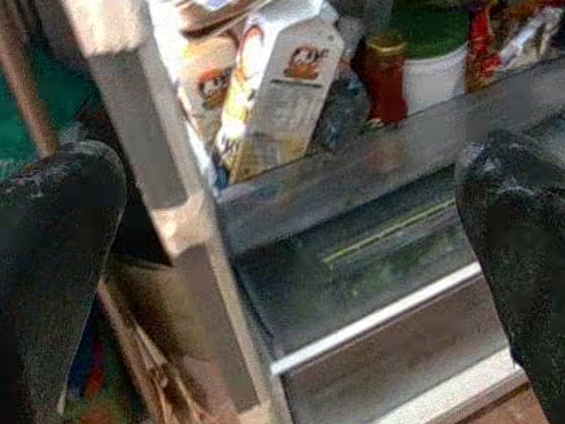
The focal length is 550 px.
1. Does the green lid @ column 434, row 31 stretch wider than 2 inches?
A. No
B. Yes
B.
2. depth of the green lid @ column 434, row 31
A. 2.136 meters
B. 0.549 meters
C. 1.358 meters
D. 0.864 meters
B.
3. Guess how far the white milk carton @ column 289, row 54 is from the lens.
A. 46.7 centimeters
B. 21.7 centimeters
A.
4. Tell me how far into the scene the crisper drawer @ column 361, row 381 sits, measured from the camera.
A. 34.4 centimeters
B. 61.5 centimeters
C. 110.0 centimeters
B.
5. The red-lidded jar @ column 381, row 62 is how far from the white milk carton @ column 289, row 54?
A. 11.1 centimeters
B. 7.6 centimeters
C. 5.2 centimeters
A.
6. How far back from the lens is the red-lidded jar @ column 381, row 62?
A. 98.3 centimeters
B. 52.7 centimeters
B.
